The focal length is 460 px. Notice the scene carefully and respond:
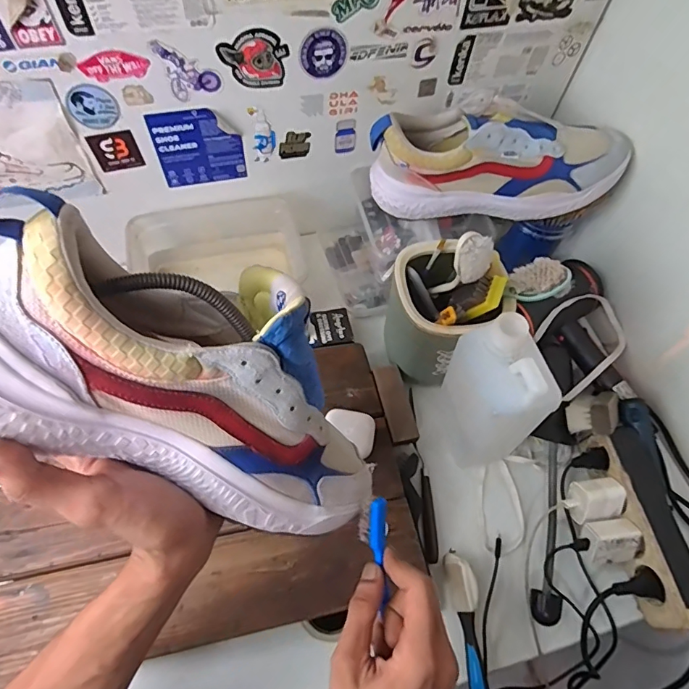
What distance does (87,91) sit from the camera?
464 millimetres

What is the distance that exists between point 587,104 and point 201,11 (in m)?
0.481

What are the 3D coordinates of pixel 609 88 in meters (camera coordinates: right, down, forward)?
(0.324, -0.313, 0.565)

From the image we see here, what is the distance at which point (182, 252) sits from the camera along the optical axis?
641mm

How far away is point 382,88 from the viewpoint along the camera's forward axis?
546 mm

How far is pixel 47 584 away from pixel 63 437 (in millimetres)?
304

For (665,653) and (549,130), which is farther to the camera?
(665,653)

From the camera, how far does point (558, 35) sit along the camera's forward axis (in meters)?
0.552

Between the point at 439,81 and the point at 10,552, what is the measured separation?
69.0 centimetres

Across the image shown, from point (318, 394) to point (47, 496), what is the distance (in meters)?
0.158

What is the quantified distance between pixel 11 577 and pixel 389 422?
0.403m

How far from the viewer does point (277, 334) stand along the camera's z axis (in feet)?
0.794

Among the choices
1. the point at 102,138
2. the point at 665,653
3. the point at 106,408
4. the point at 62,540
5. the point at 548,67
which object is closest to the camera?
the point at 106,408

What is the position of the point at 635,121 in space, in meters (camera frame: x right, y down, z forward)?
(0.341, -0.261, 0.541)

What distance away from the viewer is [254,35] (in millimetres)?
459

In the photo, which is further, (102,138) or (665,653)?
(665,653)

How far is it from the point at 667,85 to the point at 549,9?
6.09 inches

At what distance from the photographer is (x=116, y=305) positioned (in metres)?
0.247

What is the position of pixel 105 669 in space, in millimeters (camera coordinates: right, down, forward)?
(-150, 204, 285)

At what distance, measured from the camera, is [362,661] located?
301mm

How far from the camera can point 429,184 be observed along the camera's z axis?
1.786 feet

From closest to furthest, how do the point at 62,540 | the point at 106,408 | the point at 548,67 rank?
the point at 106,408
the point at 62,540
the point at 548,67

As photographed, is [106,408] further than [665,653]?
No
